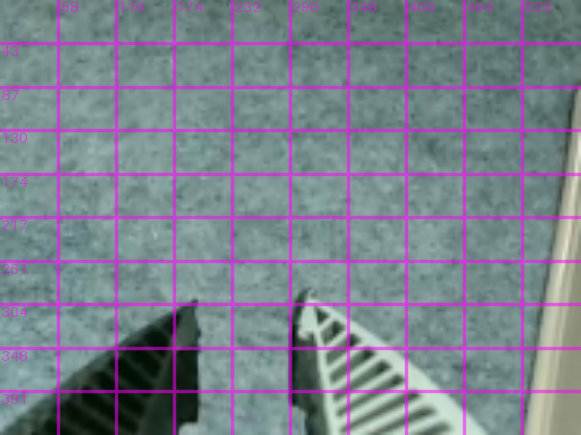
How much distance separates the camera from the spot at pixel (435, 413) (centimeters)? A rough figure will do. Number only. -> 10
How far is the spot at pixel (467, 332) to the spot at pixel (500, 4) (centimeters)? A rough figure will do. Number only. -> 11
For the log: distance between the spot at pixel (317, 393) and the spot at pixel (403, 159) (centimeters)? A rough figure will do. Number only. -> 12
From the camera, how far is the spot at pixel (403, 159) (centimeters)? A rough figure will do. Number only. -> 22
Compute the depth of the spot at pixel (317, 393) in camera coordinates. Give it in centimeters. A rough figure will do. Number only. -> 11
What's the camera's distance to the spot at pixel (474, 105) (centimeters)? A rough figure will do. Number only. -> 23
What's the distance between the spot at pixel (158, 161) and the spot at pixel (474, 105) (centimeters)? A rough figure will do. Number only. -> 10
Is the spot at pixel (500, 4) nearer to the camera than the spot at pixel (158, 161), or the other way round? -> spot at pixel (158, 161)
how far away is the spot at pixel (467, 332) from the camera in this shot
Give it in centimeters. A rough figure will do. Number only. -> 21
